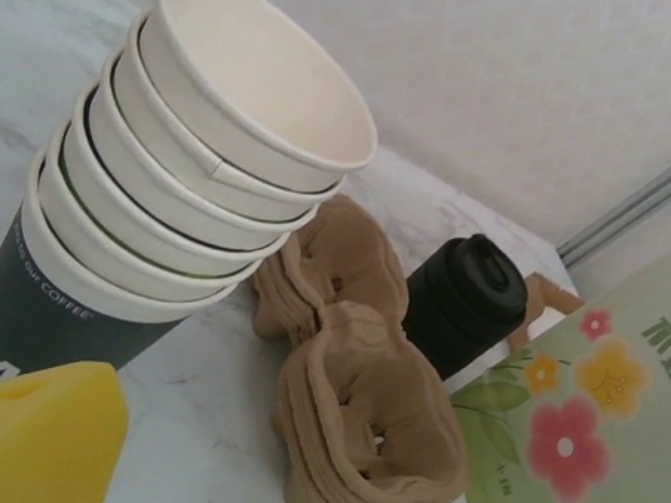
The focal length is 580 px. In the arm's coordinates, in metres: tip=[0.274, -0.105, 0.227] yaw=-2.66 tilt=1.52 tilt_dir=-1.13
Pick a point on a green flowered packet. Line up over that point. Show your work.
Green flowered packet: at (582, 428)
Where the gripper would land: below the image
Error right in the image ≈ 0.247 m
Error up in the image ≈ 0.180 m
Image right, in the arm's axes = (cos(yaw), sin(yaw)) = (cos(-2.66), sin(-2.66)) = (-0.886, -0.463)
Image up, in the arm's axes = (-sin(yaw), cos(yaw)) = (0.463, -0.886)
Move = error right × image right + error up × image up = 0.247 × (-0.886, -0.463) + 0.180 × (0.463, -0.886) = (-0.136, -0.274) m
Target = tip + move = (0.274, -0.105) + (-0.136, -0.274) = (0.138, -0.379) m
Distance to move = √((-0.136)² + (-0.274)²) = 0.306 m
Already lined up (within 0.02 m)? 0.306 ≥ 0.02, so no
